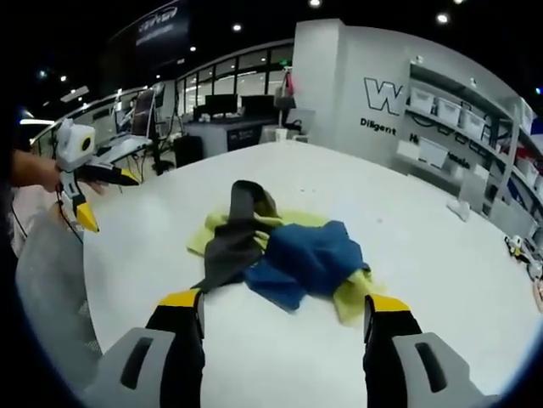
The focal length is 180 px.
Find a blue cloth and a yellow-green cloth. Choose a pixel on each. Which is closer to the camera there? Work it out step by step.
Blue cloth: pixel (306, 259), depth ~ 24.1 cm
Yellow-green cloth: pixel (349, 295), depth ~ 21.2 cm
Compare the depths: 21.2 < 24.1
Answer: yellow-green cloth
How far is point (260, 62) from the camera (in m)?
2.89
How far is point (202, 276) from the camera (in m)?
0.25
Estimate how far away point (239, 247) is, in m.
0.29
